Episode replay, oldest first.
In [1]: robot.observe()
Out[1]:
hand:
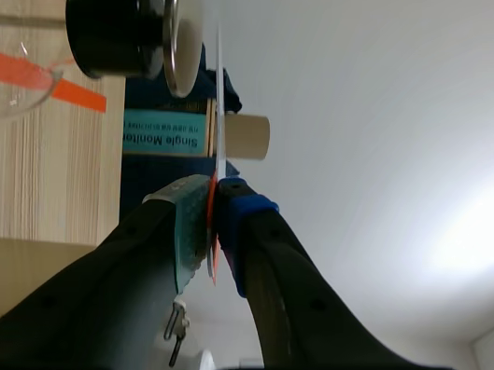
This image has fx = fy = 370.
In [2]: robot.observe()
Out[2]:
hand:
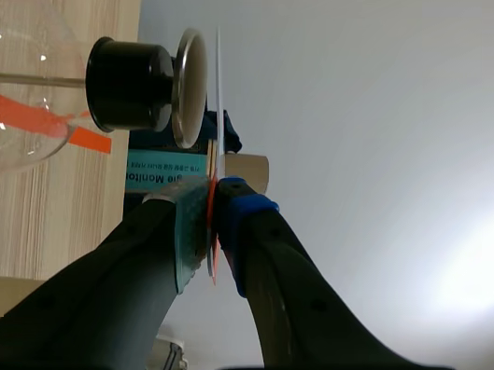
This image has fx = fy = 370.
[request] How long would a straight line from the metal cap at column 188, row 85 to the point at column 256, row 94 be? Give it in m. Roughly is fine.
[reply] 0.92 metres
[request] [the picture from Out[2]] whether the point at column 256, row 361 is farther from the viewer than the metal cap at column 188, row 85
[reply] Yes
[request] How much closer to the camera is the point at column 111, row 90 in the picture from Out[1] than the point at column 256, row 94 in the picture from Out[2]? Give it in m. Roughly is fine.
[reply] 0.59 metres
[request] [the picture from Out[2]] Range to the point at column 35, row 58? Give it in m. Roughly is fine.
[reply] 0.15 metres
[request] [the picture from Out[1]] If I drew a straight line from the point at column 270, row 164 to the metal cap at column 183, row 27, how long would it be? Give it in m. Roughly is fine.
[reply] 1.17 metres
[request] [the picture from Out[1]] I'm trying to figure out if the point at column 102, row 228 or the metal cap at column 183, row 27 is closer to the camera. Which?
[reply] The metal cap at column 183, row 27
